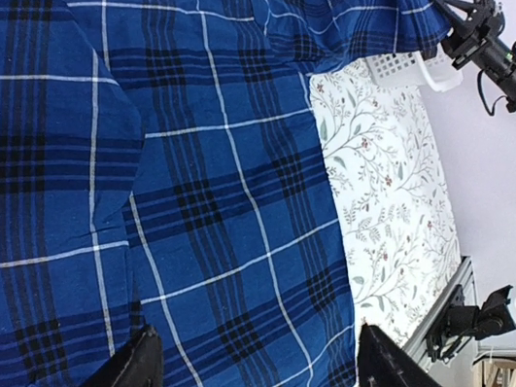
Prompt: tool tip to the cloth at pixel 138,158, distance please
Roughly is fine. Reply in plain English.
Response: Measured from the fingertips, the cloth at pixel 138,158 is 175 mm away.

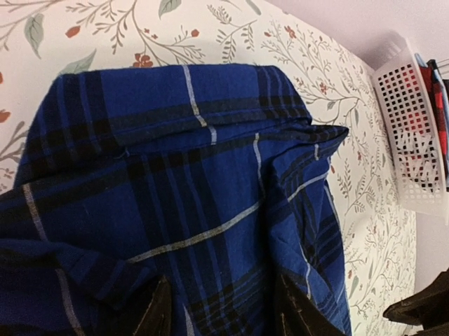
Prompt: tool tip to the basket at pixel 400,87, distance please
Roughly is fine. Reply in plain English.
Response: Measured from the fingertips, the basket at pixel 400,87 is 433 mm away.

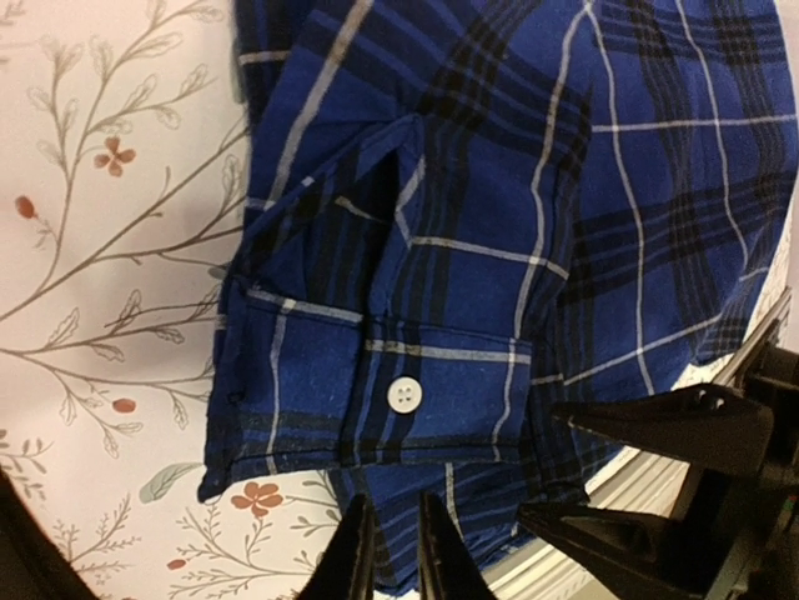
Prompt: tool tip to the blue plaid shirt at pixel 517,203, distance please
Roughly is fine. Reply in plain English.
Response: Measured from the fingertips, the blue plaid shirt at pixel 517,203 is 118 mm away.

